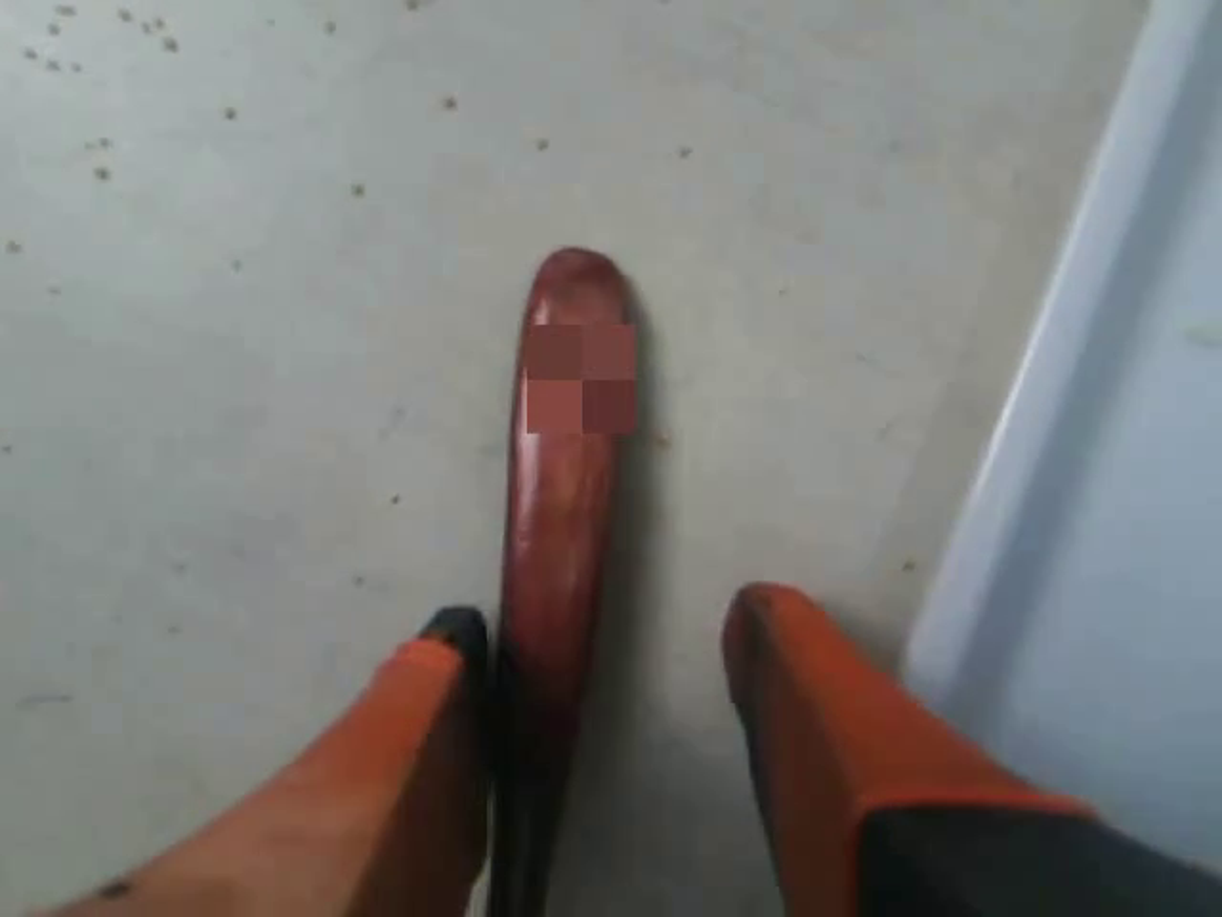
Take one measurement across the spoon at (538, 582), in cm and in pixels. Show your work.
Real size ≈ 1.2 cm
Opposite edges: (502, 579), (601, 588)
Size in pixels = √((601 − 502)² + (588 − 579)²) = 99 px
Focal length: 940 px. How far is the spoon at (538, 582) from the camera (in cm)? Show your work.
Depth = focal length × real size / size in pixels = 940 × 1.2 / 99 = 11.4 cm
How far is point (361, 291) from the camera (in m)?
0.125
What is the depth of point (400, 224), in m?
0.125
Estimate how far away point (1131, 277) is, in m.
0.120
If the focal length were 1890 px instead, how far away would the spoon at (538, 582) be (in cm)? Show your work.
Depth = focal length × real size / size in pixels = 1890 × 1.2 / 99 = 22.9 cm
